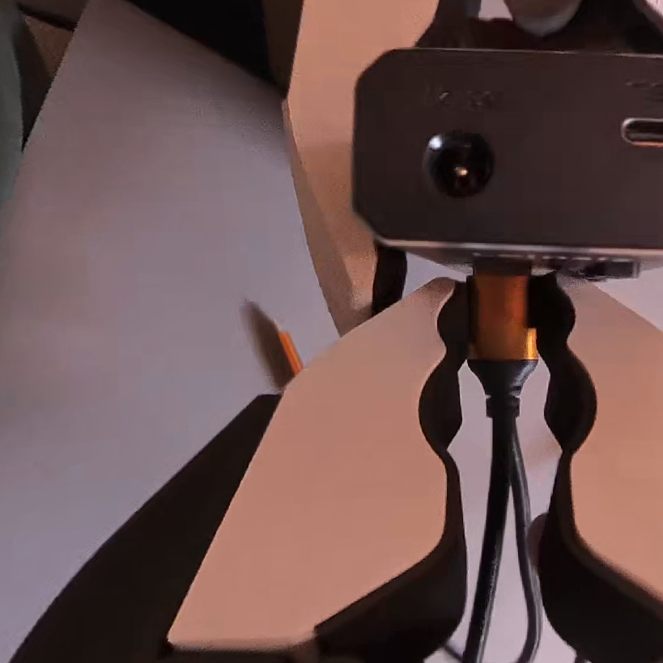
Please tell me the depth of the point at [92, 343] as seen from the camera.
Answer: 27.6 centimetres.
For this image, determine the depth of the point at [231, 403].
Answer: 26.9 centimetres.
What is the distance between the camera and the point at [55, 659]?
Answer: 7.1 centimetres.
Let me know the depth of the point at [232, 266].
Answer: 28.6 centimetres.
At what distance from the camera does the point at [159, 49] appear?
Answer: 31.8 centimetres.
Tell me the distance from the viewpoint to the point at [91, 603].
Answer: 7.6 centimetres.
